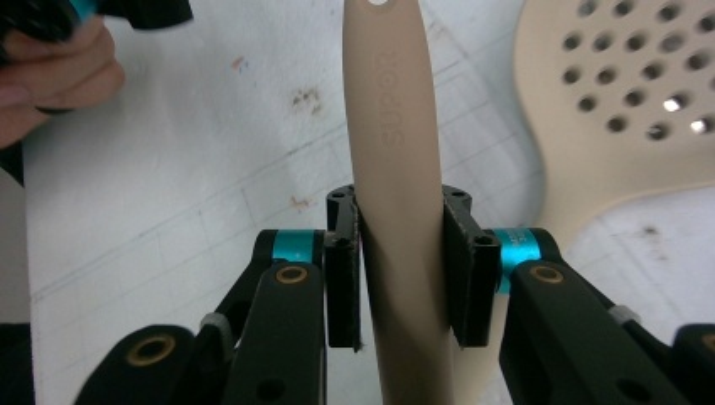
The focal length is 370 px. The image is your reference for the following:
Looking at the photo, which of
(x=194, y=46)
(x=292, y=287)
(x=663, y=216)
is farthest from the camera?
(x=194, y=46)

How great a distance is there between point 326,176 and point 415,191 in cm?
9.0

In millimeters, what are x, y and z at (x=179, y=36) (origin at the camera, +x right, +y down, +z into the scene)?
(-111, -103, 227)

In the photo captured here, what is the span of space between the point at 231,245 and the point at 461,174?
10.7cm

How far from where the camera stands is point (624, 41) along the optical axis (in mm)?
135

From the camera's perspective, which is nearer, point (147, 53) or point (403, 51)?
point (403, 51)

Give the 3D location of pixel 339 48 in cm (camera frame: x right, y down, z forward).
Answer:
(-1.0, -8.1, 19.4)

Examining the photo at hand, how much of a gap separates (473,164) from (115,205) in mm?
182

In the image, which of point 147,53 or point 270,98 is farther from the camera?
point 147,53

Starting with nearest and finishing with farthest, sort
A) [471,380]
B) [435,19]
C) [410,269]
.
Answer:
[410,269] < [471,380] < [435,19]

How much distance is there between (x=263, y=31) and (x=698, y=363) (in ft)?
0.742

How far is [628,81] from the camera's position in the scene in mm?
136

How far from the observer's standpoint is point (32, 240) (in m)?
0.197

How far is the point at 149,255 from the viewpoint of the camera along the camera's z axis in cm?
17.7

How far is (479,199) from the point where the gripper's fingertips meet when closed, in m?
0.056

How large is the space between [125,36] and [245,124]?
0.126 meters

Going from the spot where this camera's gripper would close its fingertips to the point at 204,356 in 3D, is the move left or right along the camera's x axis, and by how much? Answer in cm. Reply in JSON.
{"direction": "left", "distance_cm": 3.2}

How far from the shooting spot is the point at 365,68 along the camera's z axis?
8.2cm

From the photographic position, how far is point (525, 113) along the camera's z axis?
0.479ft

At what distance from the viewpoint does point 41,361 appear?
0.558 feet

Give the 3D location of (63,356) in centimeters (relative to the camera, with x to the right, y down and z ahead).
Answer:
(-13.7, 7.2, 16.8)

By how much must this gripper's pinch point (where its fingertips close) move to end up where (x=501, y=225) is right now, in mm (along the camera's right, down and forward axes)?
(48, 3, 32)

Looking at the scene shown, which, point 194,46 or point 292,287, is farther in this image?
point 194,46

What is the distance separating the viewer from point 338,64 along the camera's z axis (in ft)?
0.625

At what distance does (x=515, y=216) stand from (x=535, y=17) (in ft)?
0.259

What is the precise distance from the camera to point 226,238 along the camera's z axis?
0.170 metres

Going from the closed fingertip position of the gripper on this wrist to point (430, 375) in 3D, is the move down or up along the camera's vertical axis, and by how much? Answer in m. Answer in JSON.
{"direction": "down", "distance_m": 0.036}
